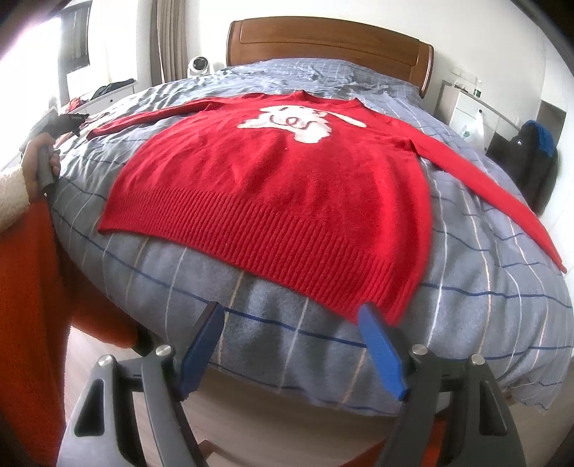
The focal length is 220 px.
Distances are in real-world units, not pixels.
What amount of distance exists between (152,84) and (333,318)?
2.77 meters

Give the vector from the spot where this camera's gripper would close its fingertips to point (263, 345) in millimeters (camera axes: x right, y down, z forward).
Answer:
(-19, 29, 7)

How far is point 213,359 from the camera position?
0.467ft

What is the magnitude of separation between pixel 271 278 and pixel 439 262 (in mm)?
129

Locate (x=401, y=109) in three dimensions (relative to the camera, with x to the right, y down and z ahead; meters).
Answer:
(0.360, -0.446, 0.550)

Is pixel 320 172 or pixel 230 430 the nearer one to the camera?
pixel 320 172

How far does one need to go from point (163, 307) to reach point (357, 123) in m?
0.38

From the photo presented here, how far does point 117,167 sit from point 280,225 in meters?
0.24

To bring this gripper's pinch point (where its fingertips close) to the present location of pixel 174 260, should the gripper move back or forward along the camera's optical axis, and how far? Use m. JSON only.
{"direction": "forward", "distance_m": 0.025}

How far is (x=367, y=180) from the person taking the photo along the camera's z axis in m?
0.19

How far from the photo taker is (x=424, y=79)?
115.5 cm

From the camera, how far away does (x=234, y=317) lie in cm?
14.1

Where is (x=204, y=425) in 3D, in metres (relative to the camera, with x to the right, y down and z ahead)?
(-0.223, 0.466, 0.402)

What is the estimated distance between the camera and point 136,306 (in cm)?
15.2

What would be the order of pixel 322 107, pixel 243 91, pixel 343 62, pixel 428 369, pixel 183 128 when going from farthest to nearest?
1. pixel 343 62
2. pixel 243 91
3. pixel 322 107
4. pixel 183 128
5. pixel 428 369

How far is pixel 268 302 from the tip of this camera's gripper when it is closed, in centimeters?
2.0

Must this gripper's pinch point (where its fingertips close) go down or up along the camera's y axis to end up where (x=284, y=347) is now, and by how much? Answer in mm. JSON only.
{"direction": "down", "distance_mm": 30}

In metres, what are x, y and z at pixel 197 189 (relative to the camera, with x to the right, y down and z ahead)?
(-0.079, -0.049, 0.172)

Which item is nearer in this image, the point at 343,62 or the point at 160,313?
the point at 160,313

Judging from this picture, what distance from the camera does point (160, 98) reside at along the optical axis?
1.662 ft

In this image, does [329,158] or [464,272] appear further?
[329,158]

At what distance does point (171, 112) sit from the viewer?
31.6 centimetres

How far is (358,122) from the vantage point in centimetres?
33.1

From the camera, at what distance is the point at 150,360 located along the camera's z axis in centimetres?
6.1

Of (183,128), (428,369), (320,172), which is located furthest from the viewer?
(183,128)

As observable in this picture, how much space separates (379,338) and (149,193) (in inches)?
8.49

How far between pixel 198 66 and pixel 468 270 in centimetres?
257.4
